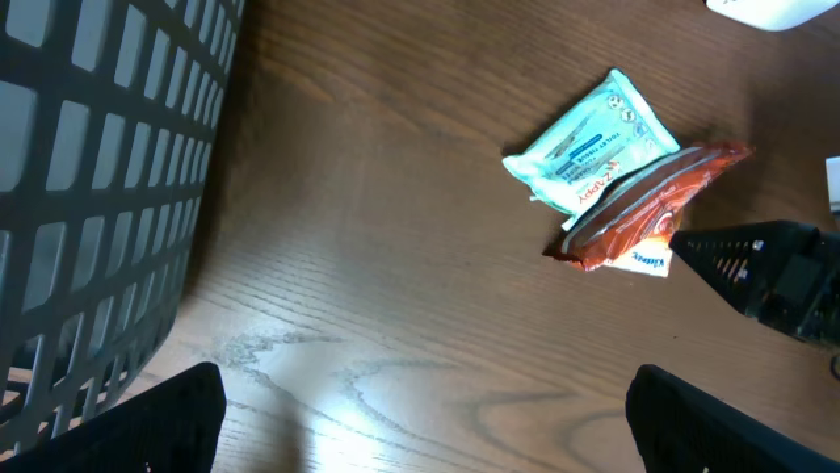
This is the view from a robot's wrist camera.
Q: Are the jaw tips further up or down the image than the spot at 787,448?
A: up
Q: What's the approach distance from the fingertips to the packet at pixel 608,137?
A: 26.9 centimeters
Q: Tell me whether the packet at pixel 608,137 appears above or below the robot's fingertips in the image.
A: above
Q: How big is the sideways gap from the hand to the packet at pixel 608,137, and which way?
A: 14.8 centimeters to the right
